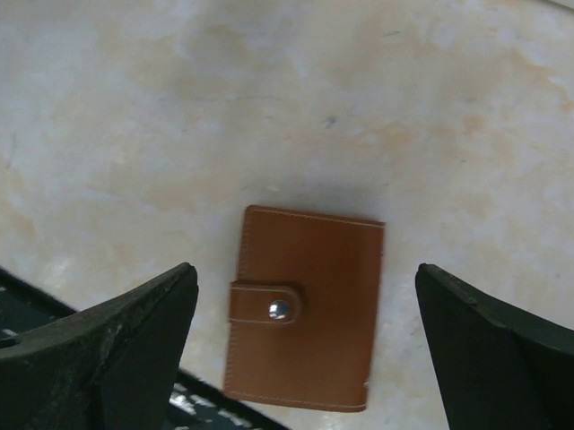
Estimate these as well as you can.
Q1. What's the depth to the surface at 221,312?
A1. Roughly 0.224 m.

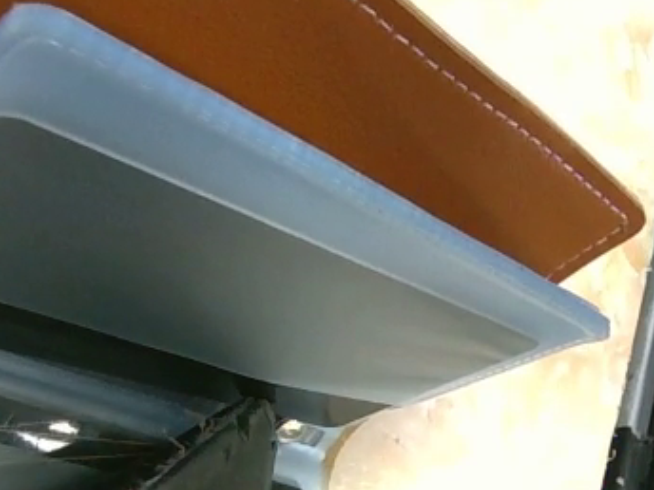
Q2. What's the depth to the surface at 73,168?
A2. Roughly 0.090 m.

